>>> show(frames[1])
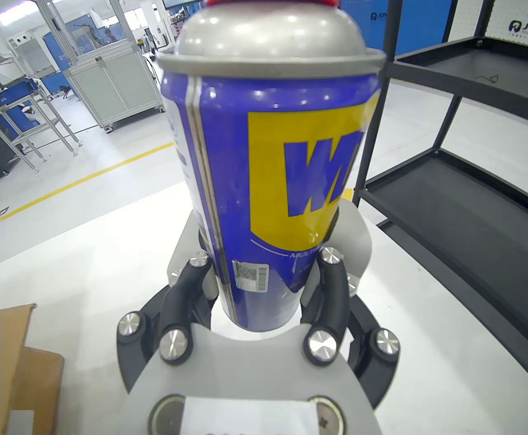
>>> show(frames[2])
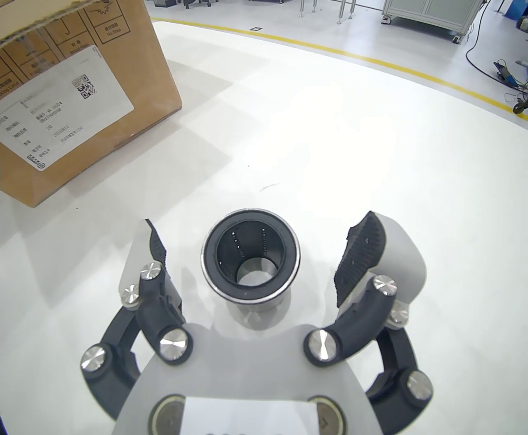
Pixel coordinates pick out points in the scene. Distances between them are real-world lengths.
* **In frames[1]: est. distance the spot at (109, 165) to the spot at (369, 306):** 2489 millimeters
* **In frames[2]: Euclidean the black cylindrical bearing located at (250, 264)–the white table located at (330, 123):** 202 millimeters
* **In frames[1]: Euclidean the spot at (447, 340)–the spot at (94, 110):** 3609 millimeters
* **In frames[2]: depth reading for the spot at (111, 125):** 240 millimeters
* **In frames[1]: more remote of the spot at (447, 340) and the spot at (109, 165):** the spot at (109, 165)
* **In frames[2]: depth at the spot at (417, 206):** 179 millimeters
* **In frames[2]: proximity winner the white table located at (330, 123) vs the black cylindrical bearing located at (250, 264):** the black cylindrical bearing
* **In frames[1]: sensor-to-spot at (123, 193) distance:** 1597 millimeters
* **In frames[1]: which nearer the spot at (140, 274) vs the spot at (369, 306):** the spot at (369, 306)
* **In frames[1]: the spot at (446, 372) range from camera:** 174 millimeters
